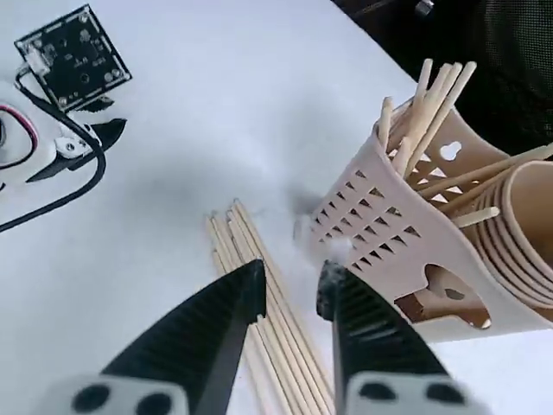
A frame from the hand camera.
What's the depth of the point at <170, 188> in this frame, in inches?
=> I'd say 13.5 inches.
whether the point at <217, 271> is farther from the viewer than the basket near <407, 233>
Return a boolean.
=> true
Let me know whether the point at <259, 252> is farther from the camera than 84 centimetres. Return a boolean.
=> false
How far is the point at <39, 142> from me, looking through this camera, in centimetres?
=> The depth is 21.7 centimetres.
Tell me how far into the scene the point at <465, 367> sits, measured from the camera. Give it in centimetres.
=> Estimated at 34.9 centimetres.
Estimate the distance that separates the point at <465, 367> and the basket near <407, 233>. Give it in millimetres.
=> Somewhere around 193 millimetres.
